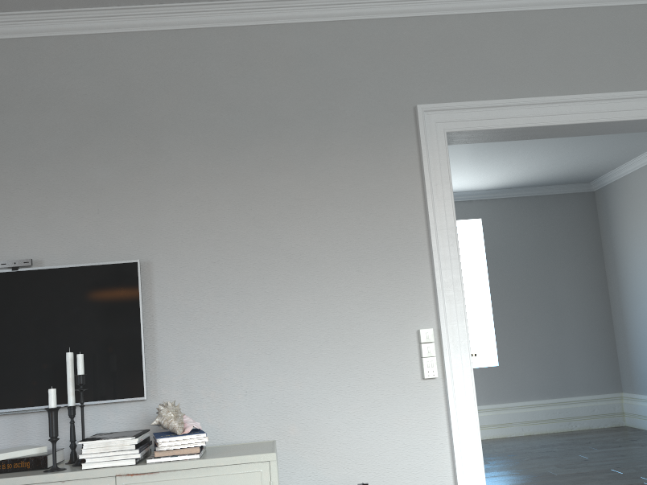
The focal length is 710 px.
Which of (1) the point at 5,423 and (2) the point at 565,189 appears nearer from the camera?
(1) the point at 5,423

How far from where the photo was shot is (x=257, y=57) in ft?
11.0

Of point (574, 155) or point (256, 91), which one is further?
point (574, 155)

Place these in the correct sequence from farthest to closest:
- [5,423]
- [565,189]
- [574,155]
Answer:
1. [565,189]
2. [574,155]
3. [5,423]

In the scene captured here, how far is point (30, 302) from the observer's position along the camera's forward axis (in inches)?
121

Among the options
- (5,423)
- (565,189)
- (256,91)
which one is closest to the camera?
(5,423)

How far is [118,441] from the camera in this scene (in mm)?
2592

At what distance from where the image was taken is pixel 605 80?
345 cm

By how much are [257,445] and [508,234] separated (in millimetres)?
5852

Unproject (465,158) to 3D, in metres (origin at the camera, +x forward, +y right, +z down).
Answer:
(6.58, 1.30, -0.78)

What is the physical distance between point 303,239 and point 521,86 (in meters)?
1.28

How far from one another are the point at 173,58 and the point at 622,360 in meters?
6.45

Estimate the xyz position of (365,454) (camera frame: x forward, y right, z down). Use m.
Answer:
(3.11, 0.18, 0.93)

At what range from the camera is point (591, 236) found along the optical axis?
8193 mm

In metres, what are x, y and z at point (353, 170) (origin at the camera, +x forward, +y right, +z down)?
(3.30, 0.14, -0.33)

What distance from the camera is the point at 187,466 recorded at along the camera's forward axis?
101 inches

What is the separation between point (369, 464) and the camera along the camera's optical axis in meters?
3.11

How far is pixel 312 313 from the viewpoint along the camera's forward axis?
3191mm

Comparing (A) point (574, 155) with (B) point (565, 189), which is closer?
(A) point (574, 155)

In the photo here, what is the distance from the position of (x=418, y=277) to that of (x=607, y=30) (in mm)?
1539

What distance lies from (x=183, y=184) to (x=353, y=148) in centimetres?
80

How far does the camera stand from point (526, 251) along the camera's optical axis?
812 centimetres

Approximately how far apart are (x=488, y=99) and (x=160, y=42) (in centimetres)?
157
